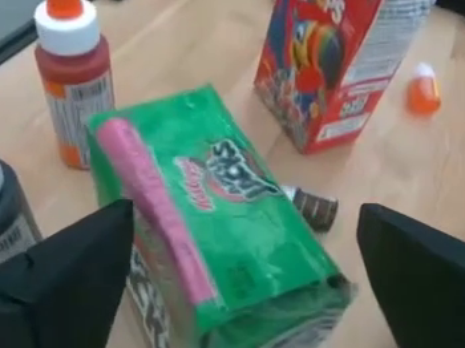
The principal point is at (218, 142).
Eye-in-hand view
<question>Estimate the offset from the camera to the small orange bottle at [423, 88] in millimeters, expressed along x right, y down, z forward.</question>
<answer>(150, -39, 309)</answer>
